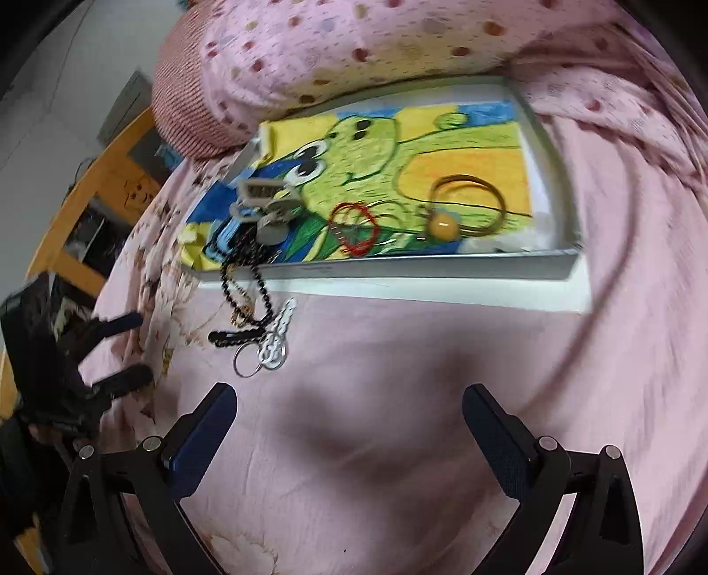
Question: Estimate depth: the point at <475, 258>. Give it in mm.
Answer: 132 mm or so.

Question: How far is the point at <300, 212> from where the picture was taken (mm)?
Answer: About 250 mm.

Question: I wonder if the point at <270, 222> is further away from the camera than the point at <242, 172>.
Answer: nope

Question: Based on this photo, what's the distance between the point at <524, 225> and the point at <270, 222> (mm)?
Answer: The distance is about 197 mm.

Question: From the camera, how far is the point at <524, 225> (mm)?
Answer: The point at <524, 225> sits about 150 mm away.

